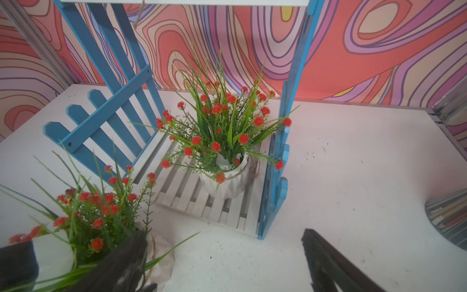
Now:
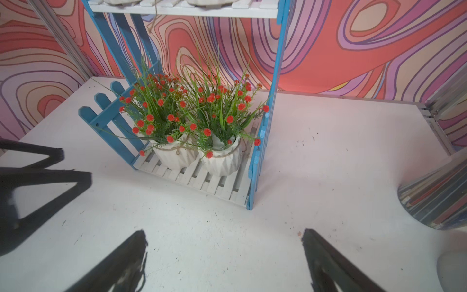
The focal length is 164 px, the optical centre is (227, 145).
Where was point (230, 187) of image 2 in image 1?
[237, 213]
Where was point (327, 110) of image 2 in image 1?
[334, 117]
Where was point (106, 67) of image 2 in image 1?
[89, 74]
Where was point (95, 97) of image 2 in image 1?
[67, 109]
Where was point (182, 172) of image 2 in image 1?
[178, 195]
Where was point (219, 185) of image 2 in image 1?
[223, 210]
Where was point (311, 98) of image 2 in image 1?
[315, 105]
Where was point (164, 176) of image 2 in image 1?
[157, 200]
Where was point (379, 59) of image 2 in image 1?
[387, 64]
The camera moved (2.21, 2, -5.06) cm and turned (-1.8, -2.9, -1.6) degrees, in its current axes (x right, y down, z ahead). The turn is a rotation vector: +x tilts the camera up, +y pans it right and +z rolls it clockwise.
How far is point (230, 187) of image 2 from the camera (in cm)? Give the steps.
In image 1: (237, 213)
Lens distortion: small, but non-square pixels can throw off triangulation
Depth by eye ≈ 34.2 cm
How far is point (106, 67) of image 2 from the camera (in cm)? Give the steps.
In image 1: (89, 74)
Lens distortion: small, but non-square pixels can throw off triangulation
Depth by eye ≈ 65.2 cm
